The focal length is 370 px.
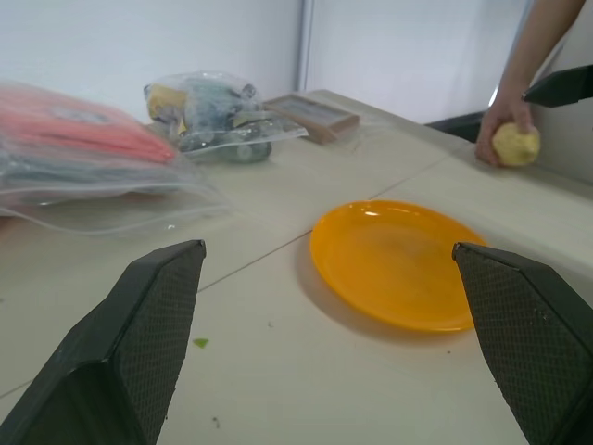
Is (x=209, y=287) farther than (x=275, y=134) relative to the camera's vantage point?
No

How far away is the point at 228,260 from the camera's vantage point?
0.35 metres

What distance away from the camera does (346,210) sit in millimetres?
426

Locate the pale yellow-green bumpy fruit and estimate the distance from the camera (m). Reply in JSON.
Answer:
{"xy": [515, 146], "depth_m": 0.563}

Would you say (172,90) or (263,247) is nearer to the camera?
(263,247)

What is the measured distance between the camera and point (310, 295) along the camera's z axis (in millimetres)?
324

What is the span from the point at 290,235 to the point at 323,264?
0.216ft

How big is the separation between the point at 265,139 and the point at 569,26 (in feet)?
1.72

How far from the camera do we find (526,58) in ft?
1.97

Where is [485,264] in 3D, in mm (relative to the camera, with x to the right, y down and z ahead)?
(45, 10, 88)

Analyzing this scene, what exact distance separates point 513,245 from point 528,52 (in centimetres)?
38.4

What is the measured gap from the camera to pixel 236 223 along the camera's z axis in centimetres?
40.9

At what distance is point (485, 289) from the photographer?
0.09 metres

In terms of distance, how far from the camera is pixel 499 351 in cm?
8.1

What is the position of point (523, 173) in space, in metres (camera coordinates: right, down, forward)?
(0.367, -0.082, 0.590)

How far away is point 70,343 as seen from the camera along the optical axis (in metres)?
0.06

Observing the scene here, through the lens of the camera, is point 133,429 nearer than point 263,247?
Yes

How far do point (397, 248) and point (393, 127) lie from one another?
0.43 meters
